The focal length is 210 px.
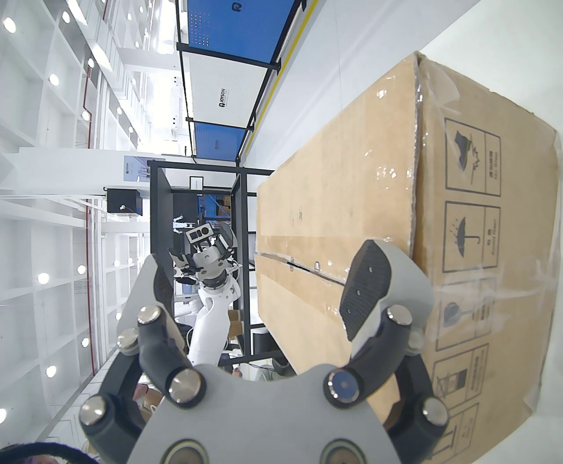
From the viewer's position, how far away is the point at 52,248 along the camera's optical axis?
3.545m

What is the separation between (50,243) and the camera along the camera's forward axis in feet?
11.534

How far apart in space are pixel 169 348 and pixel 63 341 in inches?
214.42

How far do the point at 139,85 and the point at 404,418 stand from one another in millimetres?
6267

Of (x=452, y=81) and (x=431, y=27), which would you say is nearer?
(x=452, y=81)

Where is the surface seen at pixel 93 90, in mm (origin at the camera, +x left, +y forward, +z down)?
(3373, 3764, -2687)

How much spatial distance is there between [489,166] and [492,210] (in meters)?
0.023

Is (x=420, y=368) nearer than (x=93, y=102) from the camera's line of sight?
Yes

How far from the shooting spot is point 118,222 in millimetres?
4552

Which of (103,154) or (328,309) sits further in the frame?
(103,154)

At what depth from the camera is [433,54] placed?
0.225 meters

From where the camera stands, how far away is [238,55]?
203.4cm

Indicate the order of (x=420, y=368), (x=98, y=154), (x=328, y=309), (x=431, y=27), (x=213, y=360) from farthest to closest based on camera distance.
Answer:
(x=98, y=154), (x=431, y=27), (x=213, y=360), (x=328, y=309), (x=420, y=368)

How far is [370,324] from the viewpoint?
0.244 ft

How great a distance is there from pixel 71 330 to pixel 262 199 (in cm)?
549.2

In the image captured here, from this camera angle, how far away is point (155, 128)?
471.4 cm

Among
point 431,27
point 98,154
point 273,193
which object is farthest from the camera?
point 98,154

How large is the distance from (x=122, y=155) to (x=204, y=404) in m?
3.898

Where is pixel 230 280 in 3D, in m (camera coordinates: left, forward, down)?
(0.104, 0.526, 0.124)

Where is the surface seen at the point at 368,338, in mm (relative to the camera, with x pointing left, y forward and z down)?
(-33, 71, 36)

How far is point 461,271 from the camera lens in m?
0.096

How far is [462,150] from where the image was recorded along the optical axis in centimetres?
9.4

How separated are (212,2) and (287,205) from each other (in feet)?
7.558
